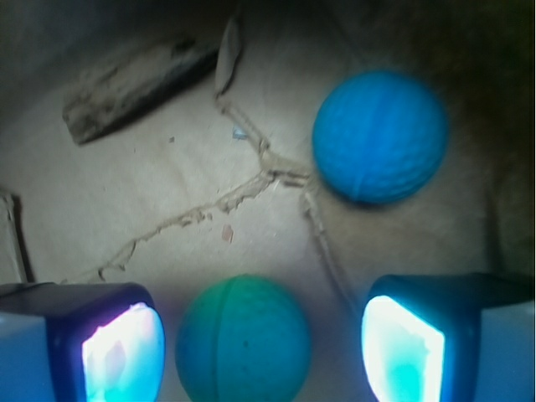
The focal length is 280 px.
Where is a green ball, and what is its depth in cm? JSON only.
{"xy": [243, 339], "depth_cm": 6.9}
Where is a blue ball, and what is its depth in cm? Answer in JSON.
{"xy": [380, 137], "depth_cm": 7.6}
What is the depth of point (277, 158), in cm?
10.6
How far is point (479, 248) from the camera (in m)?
0.09
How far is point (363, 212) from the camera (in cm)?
10.3
